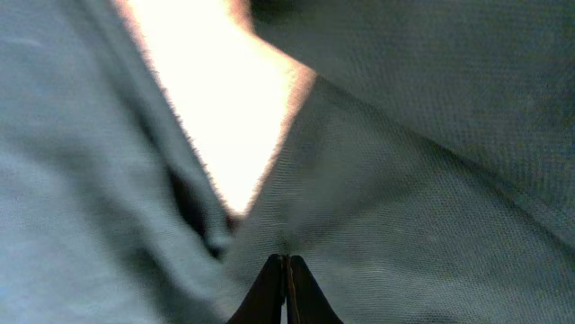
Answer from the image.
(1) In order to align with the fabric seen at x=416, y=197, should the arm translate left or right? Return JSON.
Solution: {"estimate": "right"}
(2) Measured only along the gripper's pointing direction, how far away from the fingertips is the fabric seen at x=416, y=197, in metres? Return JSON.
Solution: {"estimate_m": 0.006}
